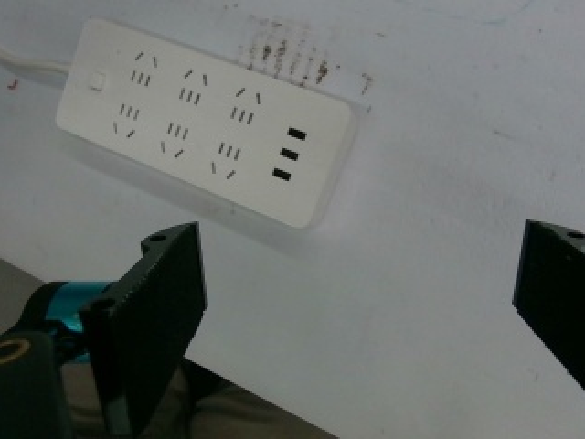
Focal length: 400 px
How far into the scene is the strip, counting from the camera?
about 27.1 centimeters

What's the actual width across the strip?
about 8.6 centimeters

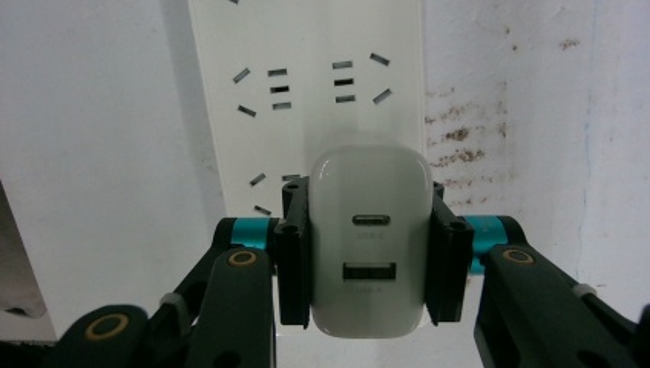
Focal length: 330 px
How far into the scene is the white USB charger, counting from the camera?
about 8.6 centimeters

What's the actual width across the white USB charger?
about 3.0 centimeters

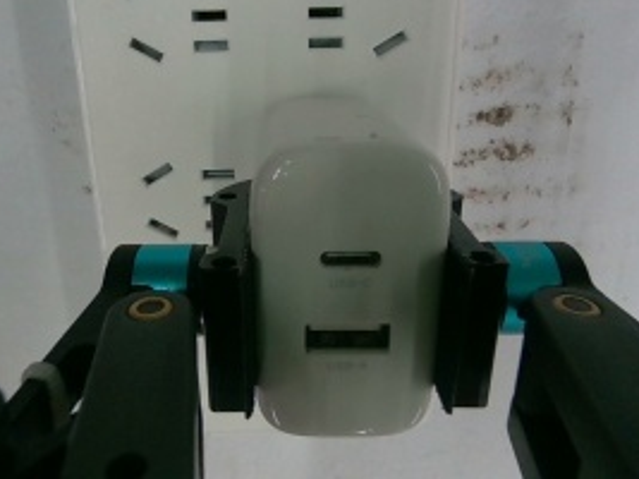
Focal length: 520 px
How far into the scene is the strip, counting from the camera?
about 11.5 centimeters

